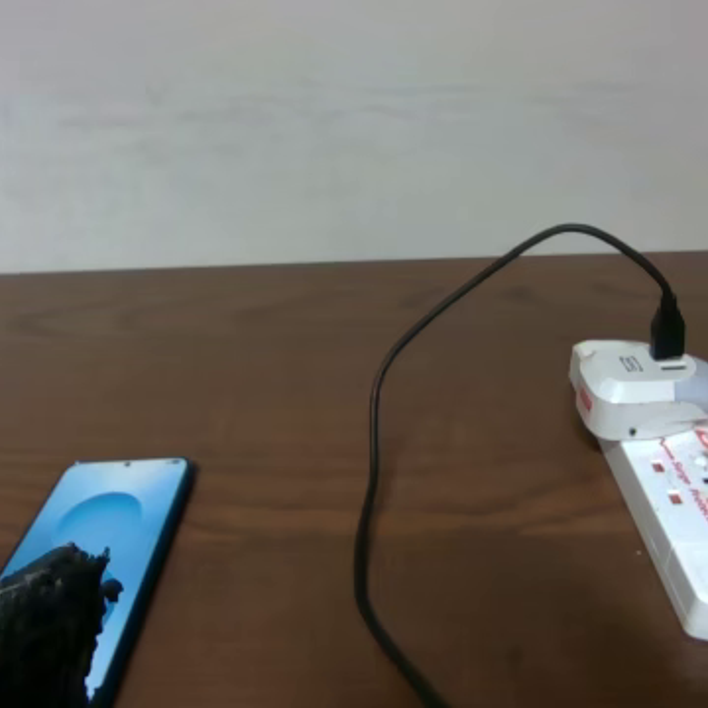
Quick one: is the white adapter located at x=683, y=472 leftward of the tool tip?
no
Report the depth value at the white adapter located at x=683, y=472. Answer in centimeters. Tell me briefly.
31.7 centimeters, roughly.
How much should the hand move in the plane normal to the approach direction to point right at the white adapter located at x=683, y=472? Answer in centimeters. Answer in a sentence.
Shift 14.4 centimeters to the right and 11.6 centimeters down.
